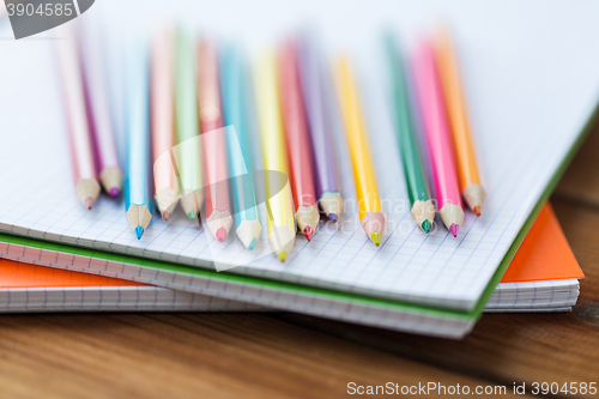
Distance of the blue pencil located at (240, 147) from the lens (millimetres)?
276 millimeters.
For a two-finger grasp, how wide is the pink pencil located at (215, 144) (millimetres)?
7 millimeters.
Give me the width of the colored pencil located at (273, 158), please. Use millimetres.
7 millimeters.
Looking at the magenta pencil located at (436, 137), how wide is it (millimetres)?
8 millimeters.
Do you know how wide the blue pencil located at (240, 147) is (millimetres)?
6 millimeters.
